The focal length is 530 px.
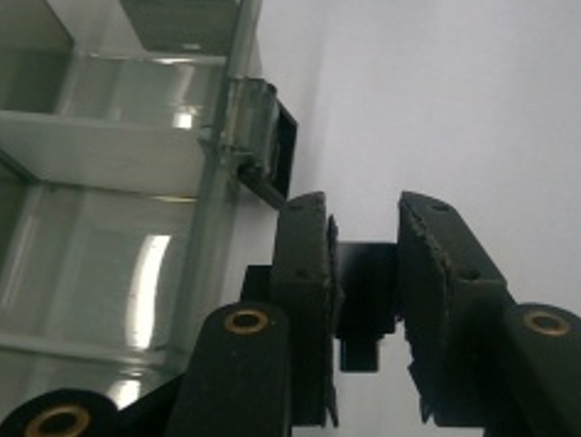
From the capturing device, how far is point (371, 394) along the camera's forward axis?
14.1 cm

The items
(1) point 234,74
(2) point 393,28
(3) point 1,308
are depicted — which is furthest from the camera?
(2) point 393,28

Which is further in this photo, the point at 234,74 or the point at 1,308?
the point at 1,308

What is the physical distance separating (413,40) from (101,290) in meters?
0.125

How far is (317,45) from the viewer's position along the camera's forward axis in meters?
0.176

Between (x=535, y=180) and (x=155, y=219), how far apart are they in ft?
0.374

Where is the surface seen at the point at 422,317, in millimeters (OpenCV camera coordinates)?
(21, 15, 82)

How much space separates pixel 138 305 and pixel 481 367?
10.5 centimetres

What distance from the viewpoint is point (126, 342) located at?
0.148 metres

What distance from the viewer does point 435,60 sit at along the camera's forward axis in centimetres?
17.2

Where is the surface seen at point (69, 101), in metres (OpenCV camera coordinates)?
(-0.071, -0.038, 0.174)

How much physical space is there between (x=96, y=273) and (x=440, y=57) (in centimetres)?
12.6

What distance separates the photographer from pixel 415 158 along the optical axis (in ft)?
0.528

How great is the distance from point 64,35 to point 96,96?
21 mm

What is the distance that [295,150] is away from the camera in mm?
165

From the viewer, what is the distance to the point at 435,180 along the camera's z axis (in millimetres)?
158

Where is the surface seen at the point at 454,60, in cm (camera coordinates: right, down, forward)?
(5.4, -5.2, 17.1)

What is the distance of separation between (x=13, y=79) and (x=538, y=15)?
0.165 m

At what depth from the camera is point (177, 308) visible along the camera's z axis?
0.111 m

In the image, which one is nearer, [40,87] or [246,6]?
[246,6]

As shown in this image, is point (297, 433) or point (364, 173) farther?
point (364, 173)

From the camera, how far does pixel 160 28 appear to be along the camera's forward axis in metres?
0.160

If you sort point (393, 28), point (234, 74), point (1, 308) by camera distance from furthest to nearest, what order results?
point (393, 28)
point (1, 308)
point (234, 74)
